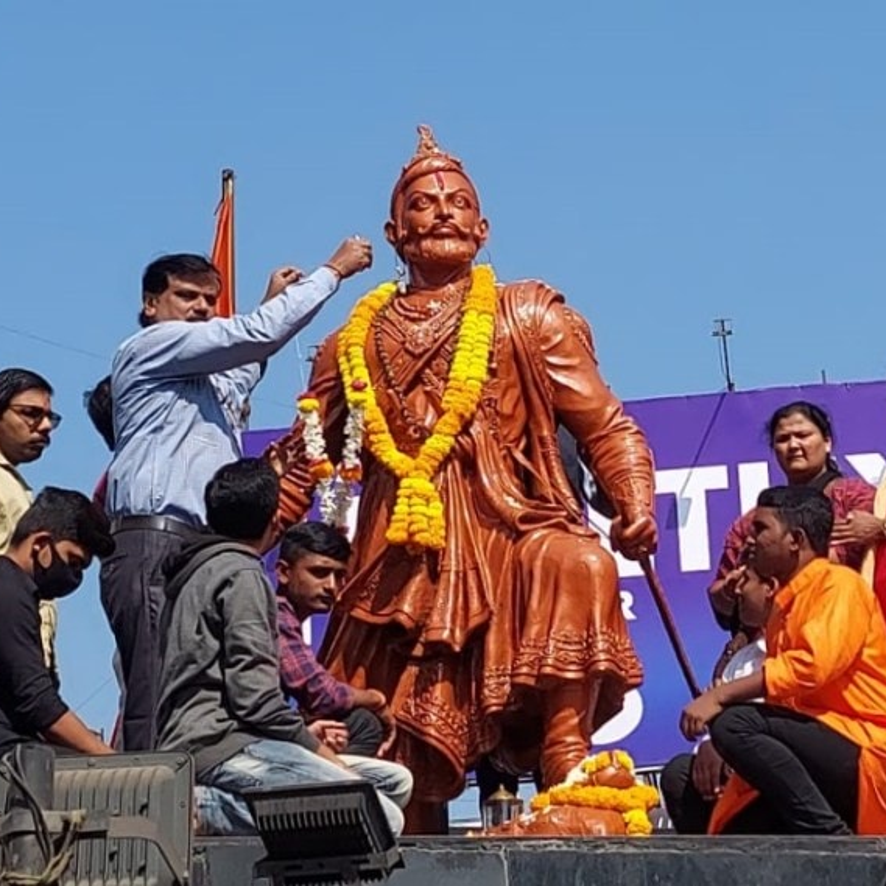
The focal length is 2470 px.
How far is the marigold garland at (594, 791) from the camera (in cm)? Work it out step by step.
Edge pixels: (530, 801), (652, 829)
True size ≈ 37.5 cm
Size in the image = √((652 - 530)² + (829 - 801)²) = 125 px
Distance = focal length × true size / size in the image = 2470 × 37.5 / 125 = 741.0 cm
